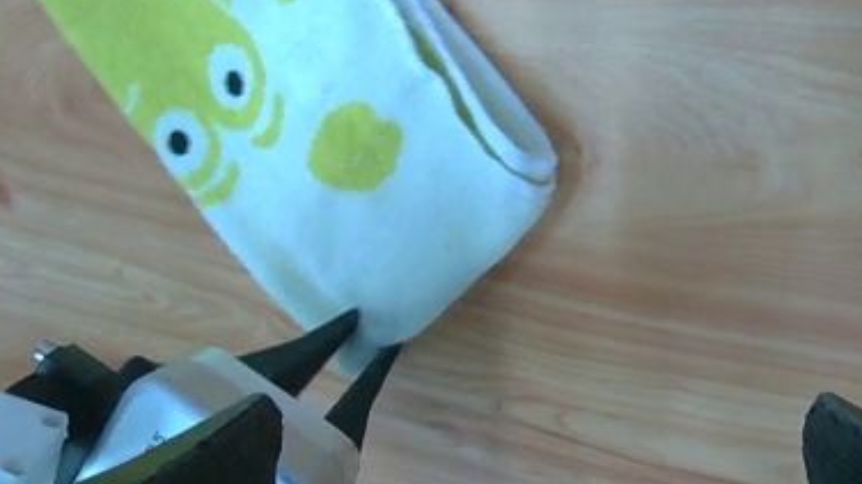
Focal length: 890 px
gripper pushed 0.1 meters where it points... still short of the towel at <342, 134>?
Yes.

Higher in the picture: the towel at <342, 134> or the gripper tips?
The towel at <342, 134>.

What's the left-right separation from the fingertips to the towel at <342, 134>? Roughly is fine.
Left by 0.07 meters.

